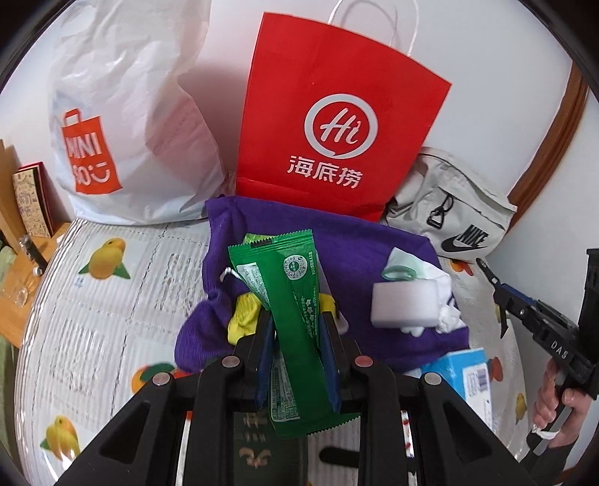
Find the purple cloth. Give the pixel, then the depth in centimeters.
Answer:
[359, 239], 34.1 centimeters

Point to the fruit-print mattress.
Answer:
[93, 299]

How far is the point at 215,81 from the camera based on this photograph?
253 millimetres

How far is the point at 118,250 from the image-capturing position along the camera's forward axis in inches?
9.16

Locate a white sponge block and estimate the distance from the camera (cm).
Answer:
(404,305), 23.7 cm

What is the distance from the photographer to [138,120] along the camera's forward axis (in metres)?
0.133

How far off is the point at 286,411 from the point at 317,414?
0.016 meters

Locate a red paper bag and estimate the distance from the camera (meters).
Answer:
[337,123], 0.227 meters

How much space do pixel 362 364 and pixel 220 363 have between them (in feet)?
0.170

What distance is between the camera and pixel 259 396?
6.6 cm

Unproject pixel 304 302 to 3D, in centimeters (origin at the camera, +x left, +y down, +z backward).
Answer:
(-0.5, 2.4, -12.7)

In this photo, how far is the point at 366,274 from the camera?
0.313 meters

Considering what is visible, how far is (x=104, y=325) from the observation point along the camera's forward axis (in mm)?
179

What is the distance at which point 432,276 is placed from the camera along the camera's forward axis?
28.2 cm

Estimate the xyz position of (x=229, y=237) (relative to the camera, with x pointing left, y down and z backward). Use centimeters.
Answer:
(7.6, -2.6, -25.6)

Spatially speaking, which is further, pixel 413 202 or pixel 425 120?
pixel 413 202

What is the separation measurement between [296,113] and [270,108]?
0.029 m

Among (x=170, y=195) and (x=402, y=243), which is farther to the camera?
(x=402, y=243)

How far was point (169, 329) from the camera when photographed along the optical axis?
0.669ft

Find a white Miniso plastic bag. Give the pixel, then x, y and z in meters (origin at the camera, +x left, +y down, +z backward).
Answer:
[124, 123], at (0.147, -0.116, -0.129)

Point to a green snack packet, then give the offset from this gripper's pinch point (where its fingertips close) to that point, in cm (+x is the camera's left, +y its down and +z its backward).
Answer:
(288, 299), offset (0.4, -1.3, 0.5)

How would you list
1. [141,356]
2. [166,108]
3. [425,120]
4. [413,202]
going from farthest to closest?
[413,202]
[425,120]
[141,356]
[166,108]

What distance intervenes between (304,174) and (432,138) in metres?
0.297
